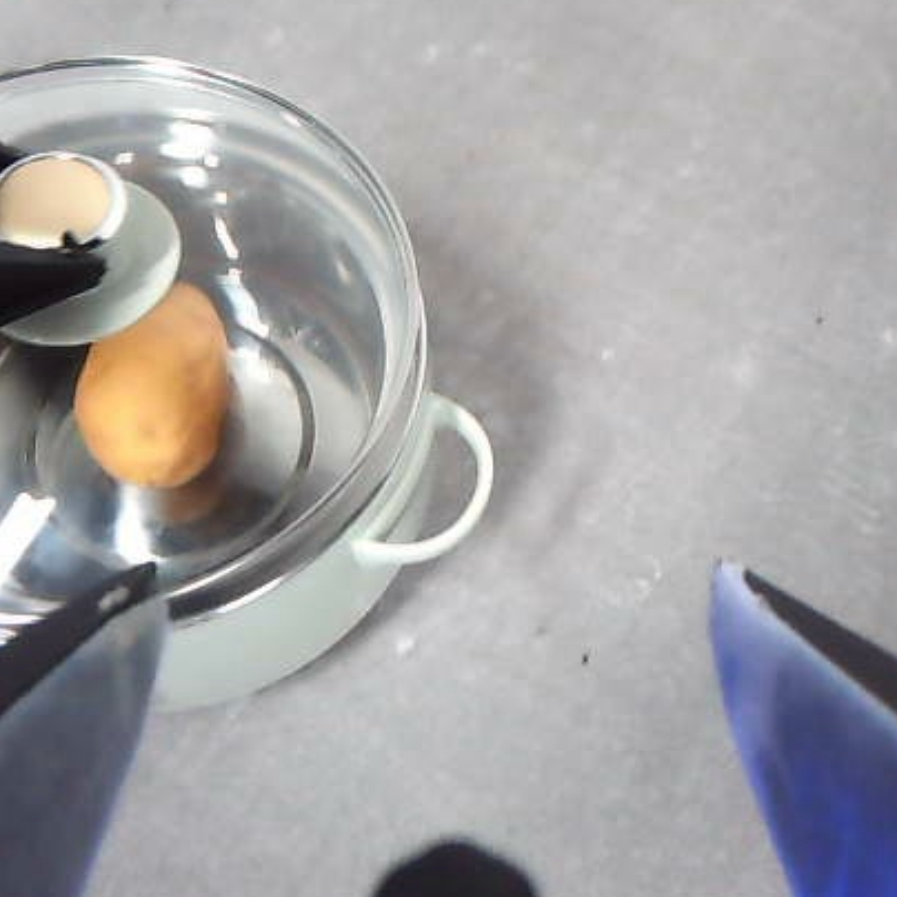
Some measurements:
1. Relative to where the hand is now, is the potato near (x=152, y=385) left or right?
left
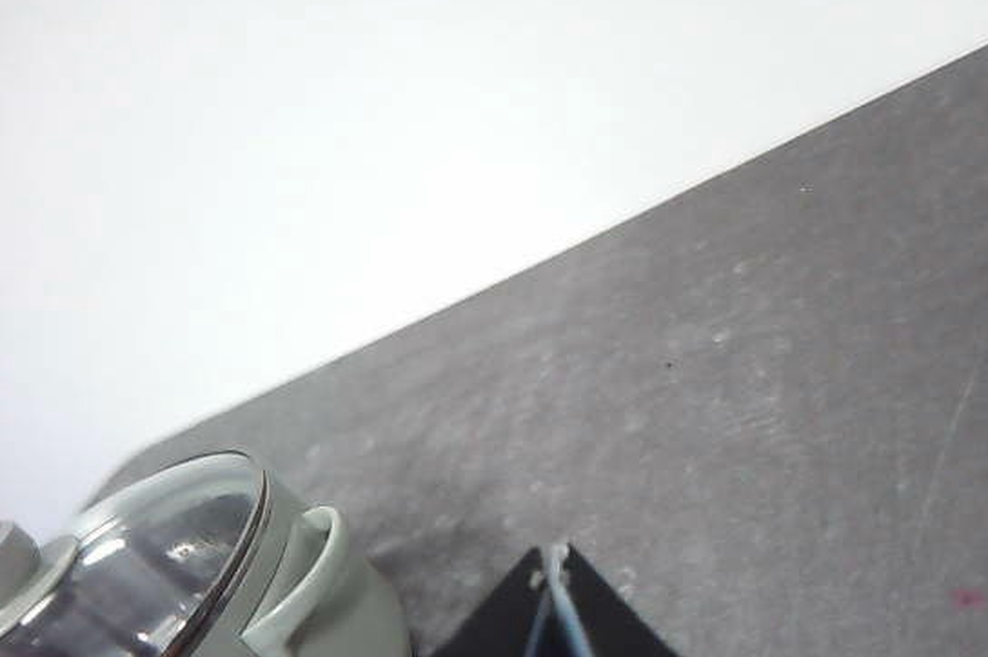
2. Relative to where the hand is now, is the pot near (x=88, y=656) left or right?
left
